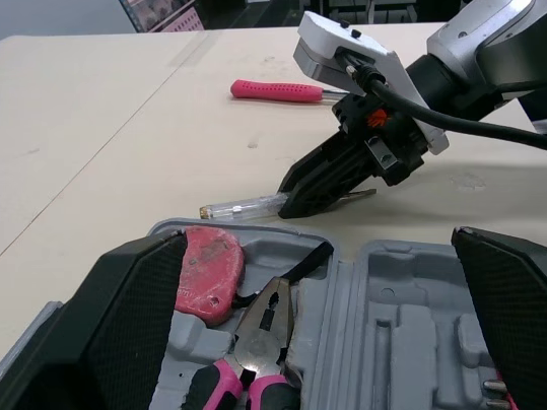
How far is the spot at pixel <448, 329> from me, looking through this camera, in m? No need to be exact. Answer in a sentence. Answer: The spot at pixel <448, 329> is at a depth of 0.19 metres.
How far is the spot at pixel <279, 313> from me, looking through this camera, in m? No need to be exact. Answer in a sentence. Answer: The spot at pixel <279, 313> is at a depth of 0.20 metres.
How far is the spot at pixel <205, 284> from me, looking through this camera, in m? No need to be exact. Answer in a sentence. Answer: The spot at pixel <205, 284> is at a depth of 0.21 metres.
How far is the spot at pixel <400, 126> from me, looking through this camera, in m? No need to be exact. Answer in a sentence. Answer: The spot at pixel <400, 126> is at a depth of 0.22 metres.
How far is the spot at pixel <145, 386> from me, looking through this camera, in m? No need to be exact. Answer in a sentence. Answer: The spot at pixel <145, 386> is at a depth of 0.08 metres.
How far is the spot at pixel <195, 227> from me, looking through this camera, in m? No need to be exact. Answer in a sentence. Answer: The spot at pixel <195, 227> is at a depth of 0.24 metres.
